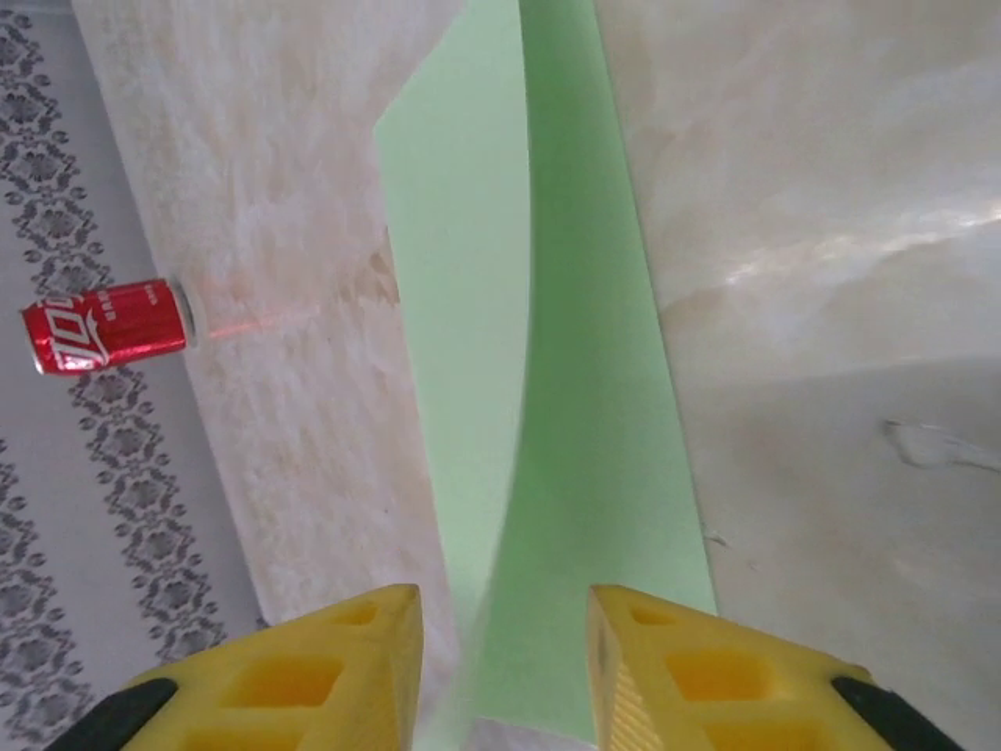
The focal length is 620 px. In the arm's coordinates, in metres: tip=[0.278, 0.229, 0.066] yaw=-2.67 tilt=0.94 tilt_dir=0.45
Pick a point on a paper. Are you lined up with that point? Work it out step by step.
Paper: pixel (588, 488)
Where the gripper would land if it went straight down: (729, 487)
Gap right in the picture ≈ -0.037 m
Gap up in the picture ≈ -0.019 m
Picture right, in the arm's axes = (cos(yaw), sin(yaw)) = (cos(-2.67), sin(-2.67)) = (-0.891, -0.454)
Picture up, in the arm's axes = (-sin(yaw), cos(yaw)) = (0.454, -0.891)
Move = gap right × picture right + gap up × picture up = -0.037 × (-0.891, -0.454) + (-0.019) × (0.454, -0.891) = (0.024, 0.034) m
New position = tip + move = (0.278, 0.229) + (0.024, 0.034) = (0.302, 0.263) m
Distance to move = √(0.024² + 0.034²) = 0.042 m
Lined up (within 0.02 m)? 0.042 ≥ 0.02, so no
